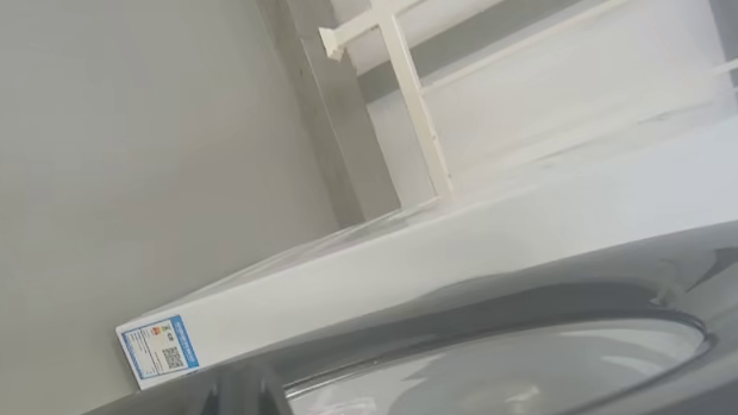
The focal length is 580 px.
- I need the actual distance from the spot at x=481, y=161 to the spot at x=483, y=108, not the on-screen one. [m] Leave out the unit.
= 0.11
- Distance, the spot at x=12, y=370 to the pale rack at pixel x=391, y=11? [m] Leave out the unit.
= 0.97
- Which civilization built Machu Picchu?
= The Inca civilization built Machu Picchu.
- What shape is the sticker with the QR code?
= The sticker is rectangular.
- Tell me how far into the scene the pale rack at pixel x=391, y=11 sits, measured from the camera. [m] Leave out the unit.
= 1.24
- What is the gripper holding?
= Nothing
- Report the depth value at the spot at x=635, y=99. [m] Leave out the unit.
= 1.22
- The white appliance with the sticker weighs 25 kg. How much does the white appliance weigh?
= 25 kg
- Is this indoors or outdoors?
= Indoors
